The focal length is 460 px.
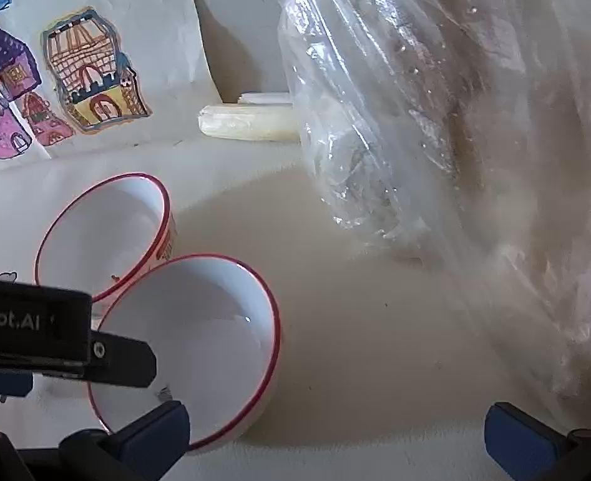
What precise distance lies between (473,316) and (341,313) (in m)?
0.060

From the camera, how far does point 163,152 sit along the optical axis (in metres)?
0.323

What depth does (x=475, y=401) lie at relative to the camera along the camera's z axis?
0.167 metres

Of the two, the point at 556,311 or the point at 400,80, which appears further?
the point at 400,80

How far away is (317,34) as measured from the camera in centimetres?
15.1

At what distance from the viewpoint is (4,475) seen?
0.065 metres

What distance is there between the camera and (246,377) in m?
0.197

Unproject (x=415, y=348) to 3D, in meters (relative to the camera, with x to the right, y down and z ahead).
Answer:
(0.051, 0.046, 0.189)

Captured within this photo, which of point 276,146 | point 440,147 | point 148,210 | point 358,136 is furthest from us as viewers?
point 276,146

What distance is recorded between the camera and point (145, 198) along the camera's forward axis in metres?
0.260

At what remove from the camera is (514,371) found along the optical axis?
0.168m

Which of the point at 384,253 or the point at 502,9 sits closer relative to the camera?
the point at 502,9

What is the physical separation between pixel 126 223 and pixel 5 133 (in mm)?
223

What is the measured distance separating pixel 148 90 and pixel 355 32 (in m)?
0.211

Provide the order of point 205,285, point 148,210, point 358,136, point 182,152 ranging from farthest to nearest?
point 182,152 > point 148,210 > point 205,285 > point 358,136

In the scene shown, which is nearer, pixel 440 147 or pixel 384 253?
pixel 440 147

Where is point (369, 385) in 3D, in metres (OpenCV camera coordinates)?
(0.030, 0.060, 0.184)

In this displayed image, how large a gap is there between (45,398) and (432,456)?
8.14 inches

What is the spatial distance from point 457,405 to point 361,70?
13.2 cm

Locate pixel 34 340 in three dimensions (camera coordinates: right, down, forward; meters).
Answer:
(-0.076, 0.026, 0.116)

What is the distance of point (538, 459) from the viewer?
0.281 feet

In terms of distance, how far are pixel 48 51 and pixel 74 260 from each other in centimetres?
16.9

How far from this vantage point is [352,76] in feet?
0.501
